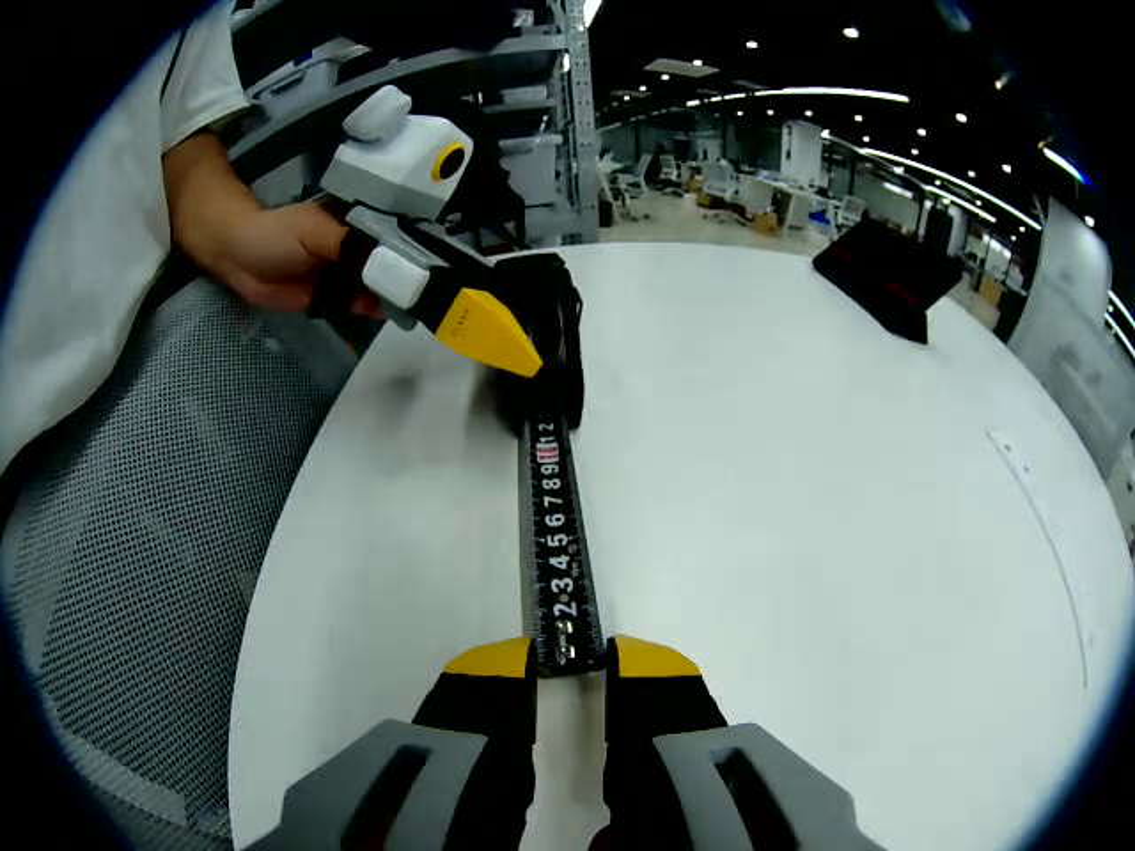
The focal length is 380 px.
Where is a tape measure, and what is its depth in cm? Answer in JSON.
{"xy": [554, 541], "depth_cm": 14.1}
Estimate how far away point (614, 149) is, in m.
4.056
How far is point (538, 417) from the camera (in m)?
0.195
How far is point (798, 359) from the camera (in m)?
0.252
